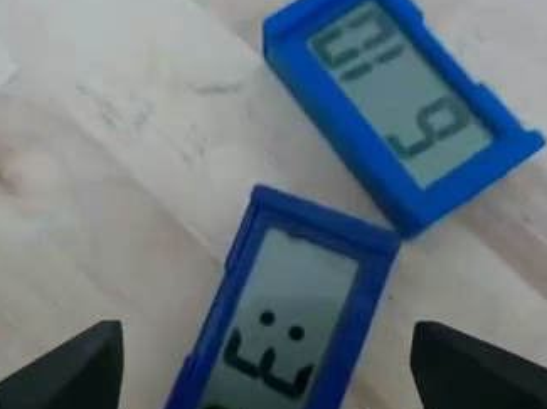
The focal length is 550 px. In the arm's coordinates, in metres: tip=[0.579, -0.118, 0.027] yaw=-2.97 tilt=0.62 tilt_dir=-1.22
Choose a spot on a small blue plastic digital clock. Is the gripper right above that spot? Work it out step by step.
Small blue plastic digital clock: pixel (418, 127)
Where the gripper would land: (266, 342)
Error right in the image ≈ 0.036 m
Error up in the image ≈ 0.049 m
Image right, in the arm's axes = (cos(yaw), sin(yaw)) = (cos(-2.97), sin(-2.97)) = (-0.985, -0.171)
Image up, in the arm's axes = (-sin(yaw), cos(yaw)) = (0.171, -0.985)
Move = error right · image right + error up · image up = 0.036 · (-0.985, -0.171) + 0.049 · (0.171, -0.985) = (-0.027, -0.054) m
New position = tip + move = (0.579, -0.118) + (-0.027, -0.054) = (0.552, -0.172) m
Distance to move = √((-0.027)² + (-0.054)²) = 0.060 m
Lined up (within 0.02 m)? 0.060 ≥ 0.02, so no
